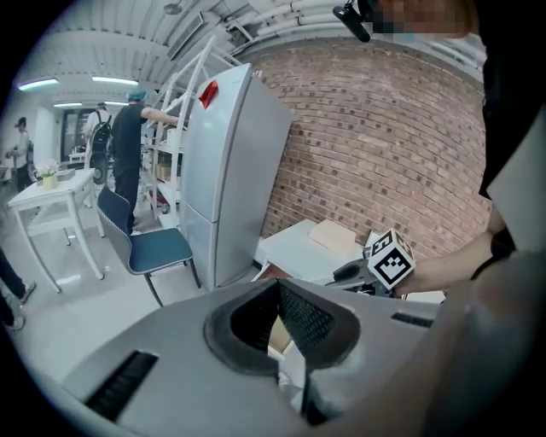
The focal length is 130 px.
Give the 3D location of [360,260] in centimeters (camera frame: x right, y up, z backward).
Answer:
(20.5, -10.6, -26.7)

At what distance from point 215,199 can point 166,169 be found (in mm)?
1037

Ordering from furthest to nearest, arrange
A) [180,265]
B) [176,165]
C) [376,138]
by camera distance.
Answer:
[180,265] → [176,165] → [376,138]

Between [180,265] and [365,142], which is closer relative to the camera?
[365,142]

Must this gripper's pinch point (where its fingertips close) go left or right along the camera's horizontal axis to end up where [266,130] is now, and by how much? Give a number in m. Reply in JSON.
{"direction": "left", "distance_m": 0.060}

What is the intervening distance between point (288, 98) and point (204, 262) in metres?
1.498

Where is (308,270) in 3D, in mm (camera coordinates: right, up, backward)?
(127, -208, -461)

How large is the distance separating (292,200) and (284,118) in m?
0.626

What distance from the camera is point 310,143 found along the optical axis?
0.890 m

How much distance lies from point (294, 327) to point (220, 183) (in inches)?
26.03

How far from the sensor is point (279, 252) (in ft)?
1.713

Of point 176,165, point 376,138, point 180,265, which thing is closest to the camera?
point 376,138

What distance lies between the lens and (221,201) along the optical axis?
67.3cm

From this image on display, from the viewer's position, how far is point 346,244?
617mm

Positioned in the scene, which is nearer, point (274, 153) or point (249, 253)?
point (274, 153)

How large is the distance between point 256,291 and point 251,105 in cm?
77.6

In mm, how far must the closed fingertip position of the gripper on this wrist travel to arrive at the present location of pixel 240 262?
1114

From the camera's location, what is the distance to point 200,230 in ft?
2.492

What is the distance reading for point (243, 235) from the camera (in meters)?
0.987

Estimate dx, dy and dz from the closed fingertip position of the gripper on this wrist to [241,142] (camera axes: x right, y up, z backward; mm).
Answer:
(-182, 438, -499)

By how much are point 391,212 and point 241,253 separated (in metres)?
1.176

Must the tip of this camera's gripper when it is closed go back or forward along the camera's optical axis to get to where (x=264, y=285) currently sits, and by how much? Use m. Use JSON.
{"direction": "back", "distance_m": 0.020}

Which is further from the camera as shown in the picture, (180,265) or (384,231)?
(180,265)

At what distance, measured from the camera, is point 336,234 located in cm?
71.2

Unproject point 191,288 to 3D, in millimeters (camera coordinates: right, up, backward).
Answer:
(-685, -595, -866)

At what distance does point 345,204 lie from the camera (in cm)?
84.1

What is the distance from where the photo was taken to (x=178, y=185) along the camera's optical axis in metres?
1.055
